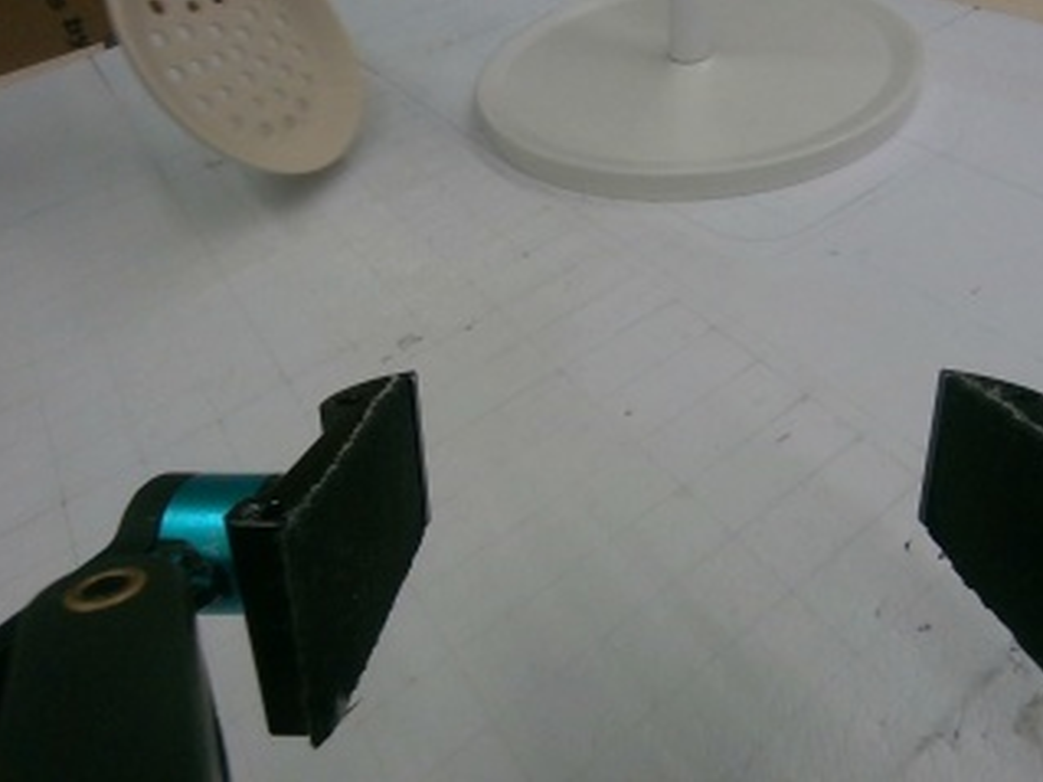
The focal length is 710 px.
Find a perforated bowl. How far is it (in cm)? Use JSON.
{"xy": [243, 60], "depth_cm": 30.0}
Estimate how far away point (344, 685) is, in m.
0.07
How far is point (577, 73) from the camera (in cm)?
34.1
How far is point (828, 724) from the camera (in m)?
0.14
